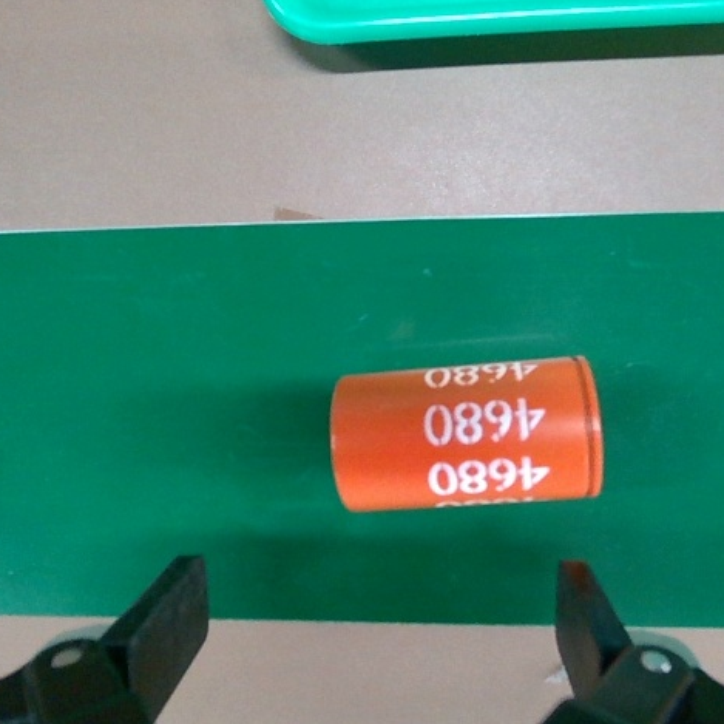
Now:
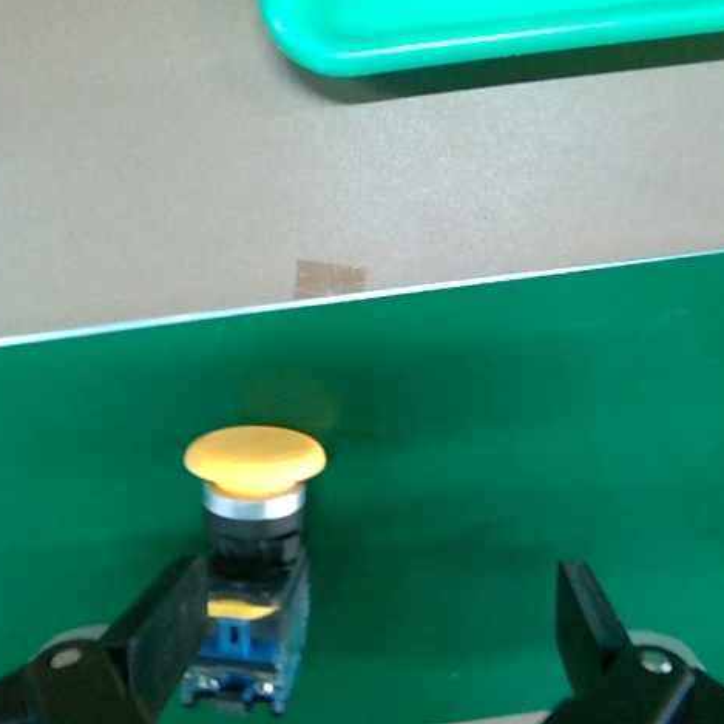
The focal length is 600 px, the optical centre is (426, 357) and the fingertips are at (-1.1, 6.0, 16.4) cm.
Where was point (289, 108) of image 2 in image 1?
[282, 73]
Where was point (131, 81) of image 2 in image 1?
[152, 39]
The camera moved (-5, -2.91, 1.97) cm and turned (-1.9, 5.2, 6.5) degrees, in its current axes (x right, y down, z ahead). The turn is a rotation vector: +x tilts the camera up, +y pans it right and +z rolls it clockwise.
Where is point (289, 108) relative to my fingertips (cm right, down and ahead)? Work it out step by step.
In image 1: (282, 73)
Lens distortion: small
Without the rotation = (282, 73) rotated by (1.9, -5.2, -6.5) degrees = (186, 62)
Shift in x = 186 − 289 = -103 px
Pixels from centre = 186 − 426 = -240 px
Depth = (focal length × move right − pixels from centre × move ahead) / shift = (600 × (-5) − (-240) × 1.97) / (-103) = (-3000 − (-472.8)) / (-103) = -2527.2 / (-103) = 24.5 cm
Right of the camera = (x − centre x) × depth / focal length = (289 − 426) × 24.5 / 600 = -5.6 cm
Down from the camera = (y − centre y) × depth / focal length = (108 − 357) × 24.5 / 600 = -10.2 cm
From the fingertips = (right, down, depth) − fingertips = (-5.6, -10.2, 24.5) − (-1.1, 6.0, 16.4) = (-4.5, -16.2, 8.1) cm
Between the fingers? no
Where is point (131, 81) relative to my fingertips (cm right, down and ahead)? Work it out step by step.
In image 1: (152, 39)
Lens distortion: small
Without the rotation = (152, 39) rotated by (1.9, -5.2, -6.5) degrees = (39, 35)
Shift in x = 39 − 131 = -92 px
Pixels from centre = 39 − 426 = -387 px
Depth = (focal length × move right − pixels from centre × move ahead) / shift = (600 × (-5) − (-387) × 1.97) / (-92) = (-3000 − (-762.39)) / (-92) = -2237.61 / (-92) = 24.3 cm
Right of the camera ≈ -12.1 cm
Down from the camera ≈ -11.4 cm
From the fingertips = (right, down, depth) − fingertips = (-12.1, -11.4, 24.3) − (-1.1, 6.0, 16.4) = (-11.0, -17.4, 7.9) cm
Between the fingers? no
